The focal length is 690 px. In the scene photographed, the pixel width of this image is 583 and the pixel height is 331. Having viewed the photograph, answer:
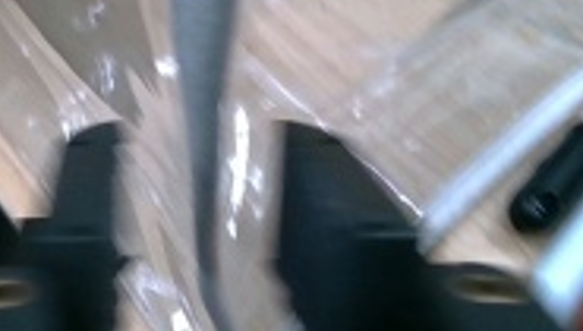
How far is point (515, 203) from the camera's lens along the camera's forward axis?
0.804ft

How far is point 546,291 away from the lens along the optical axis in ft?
0.744

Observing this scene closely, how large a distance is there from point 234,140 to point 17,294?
7.79 inches

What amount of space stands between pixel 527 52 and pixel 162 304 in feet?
0.572

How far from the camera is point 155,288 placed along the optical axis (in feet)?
0.754

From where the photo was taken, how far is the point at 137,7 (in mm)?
293

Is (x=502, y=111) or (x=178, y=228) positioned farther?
(x=502, y=111)

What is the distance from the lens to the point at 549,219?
244 mm

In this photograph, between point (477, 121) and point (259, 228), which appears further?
point (477, 121)

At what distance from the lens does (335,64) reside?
0.930ft

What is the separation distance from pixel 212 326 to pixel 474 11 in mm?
173

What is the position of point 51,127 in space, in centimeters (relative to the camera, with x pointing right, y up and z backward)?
(-9.4, 1.5, -25.7)

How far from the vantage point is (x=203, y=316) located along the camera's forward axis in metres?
0.228

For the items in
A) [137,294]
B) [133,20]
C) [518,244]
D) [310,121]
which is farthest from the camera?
[133,20]

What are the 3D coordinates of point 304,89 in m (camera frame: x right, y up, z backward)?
(0.004, 0.030, -0.276)

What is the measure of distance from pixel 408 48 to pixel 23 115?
0.516 feet

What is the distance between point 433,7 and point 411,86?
44mm

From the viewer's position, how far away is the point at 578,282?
22.9cm

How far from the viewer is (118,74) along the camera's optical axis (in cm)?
27.3

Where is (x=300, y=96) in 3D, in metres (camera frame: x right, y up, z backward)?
(0.003, 0.027, -0.274)

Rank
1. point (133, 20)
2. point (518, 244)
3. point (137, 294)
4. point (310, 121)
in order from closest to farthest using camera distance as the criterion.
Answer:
point (137, 294), point (518, 244), point (310, 121), point (133, 20)

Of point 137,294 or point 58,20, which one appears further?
point 58,20

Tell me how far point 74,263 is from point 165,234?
17.0cm
